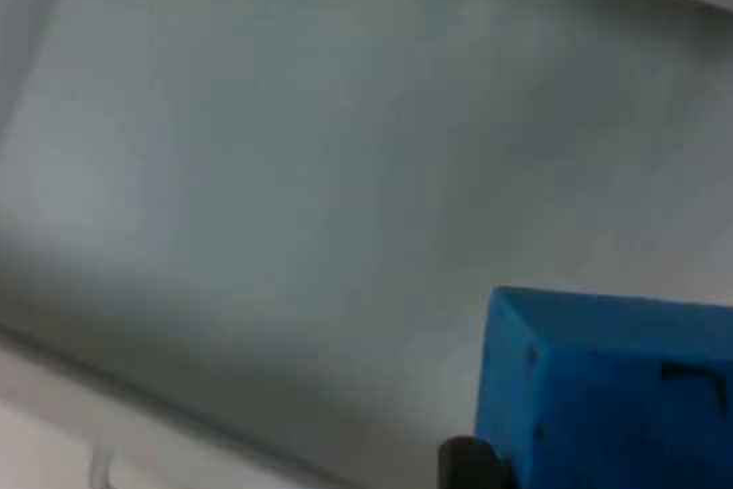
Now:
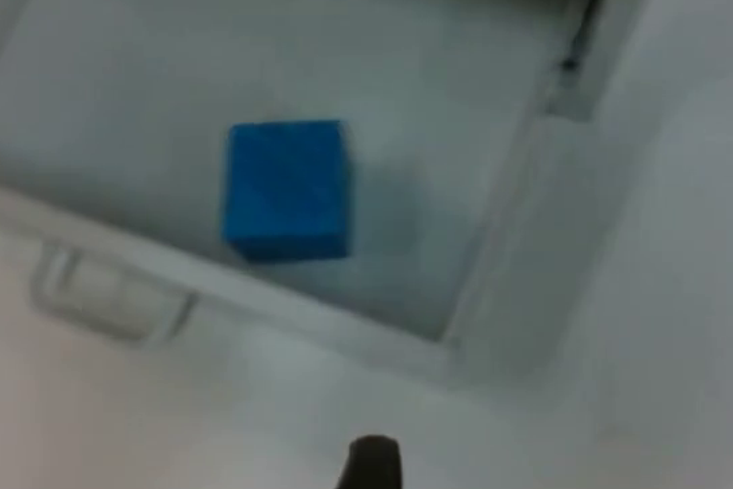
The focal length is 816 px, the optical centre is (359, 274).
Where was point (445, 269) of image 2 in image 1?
hidden
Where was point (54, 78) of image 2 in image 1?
[73, 120]
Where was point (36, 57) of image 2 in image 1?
[47, 84]
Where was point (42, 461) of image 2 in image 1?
out of view
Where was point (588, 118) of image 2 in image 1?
out of view
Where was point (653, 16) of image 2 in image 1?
out of view
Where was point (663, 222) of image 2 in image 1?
out of view
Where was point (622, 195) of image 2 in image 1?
out of view
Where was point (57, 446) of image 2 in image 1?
out of view
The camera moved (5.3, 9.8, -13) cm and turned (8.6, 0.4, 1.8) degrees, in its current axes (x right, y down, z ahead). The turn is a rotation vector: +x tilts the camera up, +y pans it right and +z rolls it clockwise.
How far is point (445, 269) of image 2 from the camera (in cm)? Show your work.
In image 1: hidden, so can't triangulate
Estimated depth ≈ 39.0 cm
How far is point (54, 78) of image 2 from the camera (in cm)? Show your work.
In image 1: (73, 120)
Lens distortion: small
Corrected for the turn = (73, 120) rotated by (-8.6, -0.4, -1.8) degrees = (68, 253)
Disparity in y = 253 − 78 = 175 px
Pixels from centre = 253 − 274 = -21 px
Depth = (focal length × move down − pixels from centre × move ahead) ÷ disparity = (816 × 9.8 − (-21) × (-13)) ÷ 175 = (7996.8 − 273) ÷ 175 = 7723.8 ÷ 175 = 44.1 cm
